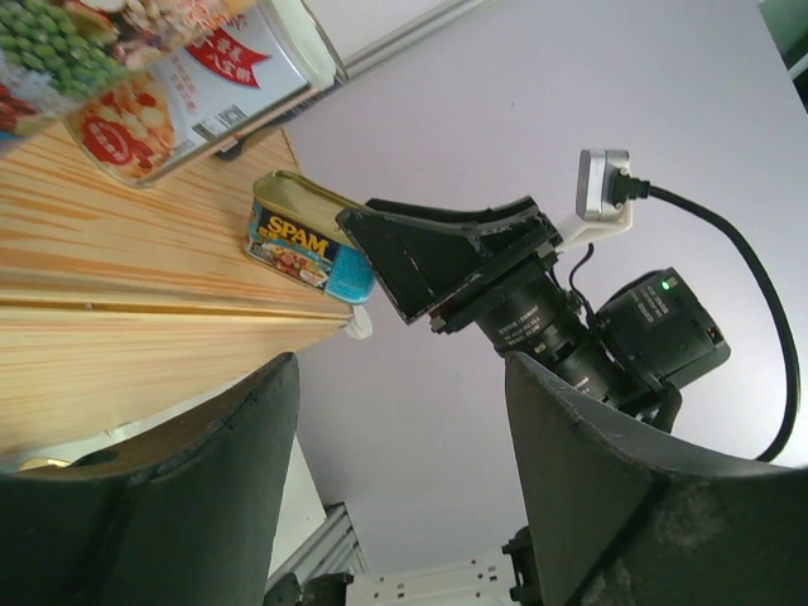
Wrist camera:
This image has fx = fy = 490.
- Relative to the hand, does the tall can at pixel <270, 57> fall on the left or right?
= left
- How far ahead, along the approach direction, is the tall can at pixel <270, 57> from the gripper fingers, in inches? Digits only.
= 5.8
